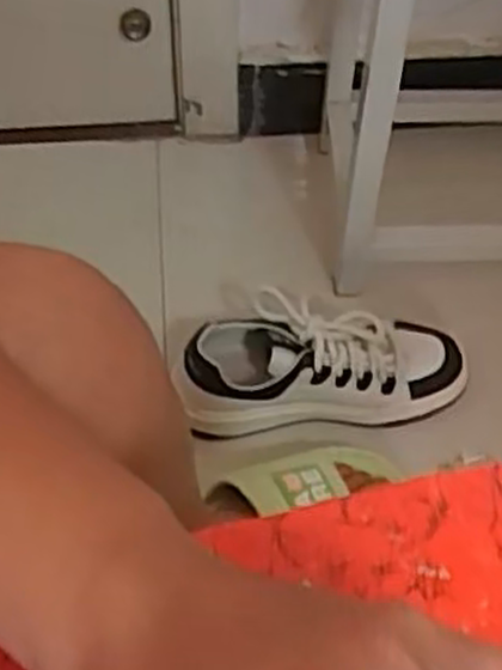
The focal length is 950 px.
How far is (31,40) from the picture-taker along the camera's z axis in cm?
97.8

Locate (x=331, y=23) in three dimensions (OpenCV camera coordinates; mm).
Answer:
(81, -315, 924)

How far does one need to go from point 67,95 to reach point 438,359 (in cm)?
49.7

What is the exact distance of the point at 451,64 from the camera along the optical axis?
96.9 centimetres

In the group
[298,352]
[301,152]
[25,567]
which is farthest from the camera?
[301,152]

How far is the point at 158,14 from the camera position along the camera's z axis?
948 mm

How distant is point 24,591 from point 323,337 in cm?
57.0

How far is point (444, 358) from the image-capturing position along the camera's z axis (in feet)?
2.780

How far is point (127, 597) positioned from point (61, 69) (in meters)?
0.860

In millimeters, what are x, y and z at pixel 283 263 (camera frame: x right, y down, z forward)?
(38, -83, 1091)

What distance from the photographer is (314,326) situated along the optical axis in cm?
79.3

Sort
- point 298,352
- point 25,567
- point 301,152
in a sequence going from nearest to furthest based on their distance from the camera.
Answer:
point 25,567 → point 298,352 → point 301,152

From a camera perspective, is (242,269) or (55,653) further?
(242,269)

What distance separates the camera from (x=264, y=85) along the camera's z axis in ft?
3.250

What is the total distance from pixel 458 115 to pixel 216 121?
10.53 inches

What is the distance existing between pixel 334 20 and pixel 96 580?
78.6cm

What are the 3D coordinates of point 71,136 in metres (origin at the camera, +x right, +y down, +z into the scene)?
(-0.202, -0.223, 1.058)

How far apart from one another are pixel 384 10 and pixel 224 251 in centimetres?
48.8

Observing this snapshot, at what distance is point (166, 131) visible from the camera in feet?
3.467

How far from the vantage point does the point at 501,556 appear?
1.136 feet

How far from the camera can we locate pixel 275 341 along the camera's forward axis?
814 millimetres

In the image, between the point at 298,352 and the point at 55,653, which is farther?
the point at 298,352

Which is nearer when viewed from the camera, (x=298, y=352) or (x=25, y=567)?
(x=25, y=567)
